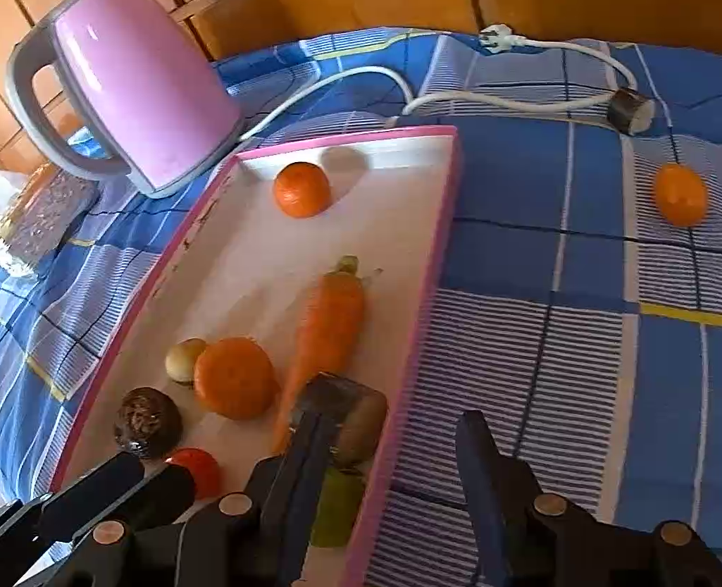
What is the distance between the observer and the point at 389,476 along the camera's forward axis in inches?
6.17

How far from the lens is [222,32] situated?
0.491 m

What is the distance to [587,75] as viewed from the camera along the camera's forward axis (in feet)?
0.948

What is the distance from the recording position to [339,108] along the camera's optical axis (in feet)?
1.171

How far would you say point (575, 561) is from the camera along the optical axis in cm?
5.7

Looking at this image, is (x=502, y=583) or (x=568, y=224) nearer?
(x=502, y=583)

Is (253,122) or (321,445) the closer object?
(321,445)

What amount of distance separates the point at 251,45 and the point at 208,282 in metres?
0.385

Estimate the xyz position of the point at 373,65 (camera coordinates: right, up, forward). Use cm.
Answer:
(1.0, 24.9, 42.7)

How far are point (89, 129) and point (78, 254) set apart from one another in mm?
178

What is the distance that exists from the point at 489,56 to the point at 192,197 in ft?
1.039

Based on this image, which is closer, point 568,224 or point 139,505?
point 139,505

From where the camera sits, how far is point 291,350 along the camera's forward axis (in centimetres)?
22.8

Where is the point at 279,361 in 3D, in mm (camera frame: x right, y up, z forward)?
(-44, -36, 225)

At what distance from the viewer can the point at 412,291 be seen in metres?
0.225

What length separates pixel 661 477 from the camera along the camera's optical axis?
0.127m

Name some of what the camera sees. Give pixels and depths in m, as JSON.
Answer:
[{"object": "pink-rimmed tray", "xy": [437, 244], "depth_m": 0.211}, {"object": "pink kettle", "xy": [127, 82], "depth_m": 0.328}, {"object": "carrot", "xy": [327, 325], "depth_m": 0.198}]

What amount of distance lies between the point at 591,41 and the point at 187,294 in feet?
1.361
